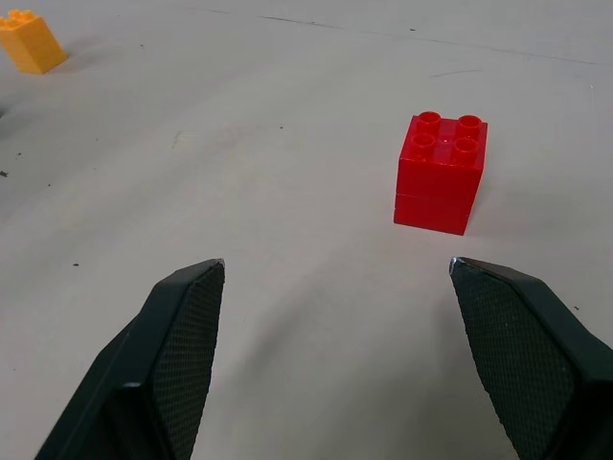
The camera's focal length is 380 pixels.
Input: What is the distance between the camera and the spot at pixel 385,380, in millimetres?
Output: That's 115 mm.
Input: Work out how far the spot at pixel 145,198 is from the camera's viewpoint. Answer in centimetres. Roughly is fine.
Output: I'd estimate 19 cm.
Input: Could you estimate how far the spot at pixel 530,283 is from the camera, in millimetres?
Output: Roughly 74 mm from the viewpoint.
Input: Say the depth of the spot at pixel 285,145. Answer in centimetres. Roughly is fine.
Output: It's 20 cm away.
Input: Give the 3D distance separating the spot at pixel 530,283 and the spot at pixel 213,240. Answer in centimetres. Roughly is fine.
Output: 12 cm or so.
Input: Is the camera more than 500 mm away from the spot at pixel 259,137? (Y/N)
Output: N.
